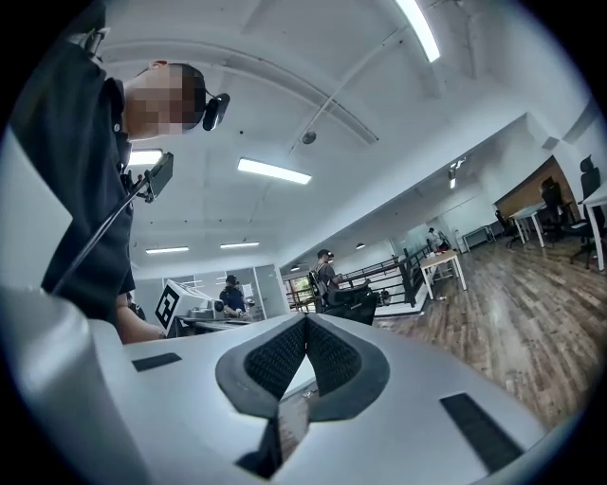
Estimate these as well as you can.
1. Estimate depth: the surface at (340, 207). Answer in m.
I'd estimate 3.43 meters.
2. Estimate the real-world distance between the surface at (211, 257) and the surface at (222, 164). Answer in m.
Close to 3.13 meters.
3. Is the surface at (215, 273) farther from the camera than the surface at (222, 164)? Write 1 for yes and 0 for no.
1
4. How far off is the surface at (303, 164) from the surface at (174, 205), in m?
Estimated: 3.18 meters.
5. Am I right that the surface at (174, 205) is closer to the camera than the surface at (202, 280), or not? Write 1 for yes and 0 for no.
1
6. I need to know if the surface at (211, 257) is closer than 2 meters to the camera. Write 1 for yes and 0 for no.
0
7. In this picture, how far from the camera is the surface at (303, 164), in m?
Close to 2.90 meters.
